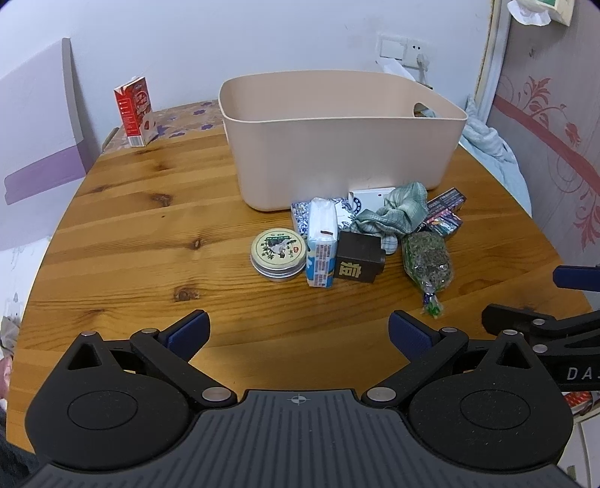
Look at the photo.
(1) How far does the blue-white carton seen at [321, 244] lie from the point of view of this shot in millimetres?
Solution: approx. 206mm
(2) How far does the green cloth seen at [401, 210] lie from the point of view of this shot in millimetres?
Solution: approx. 238mm
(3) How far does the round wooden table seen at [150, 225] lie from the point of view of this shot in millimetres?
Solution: approx. 305mm
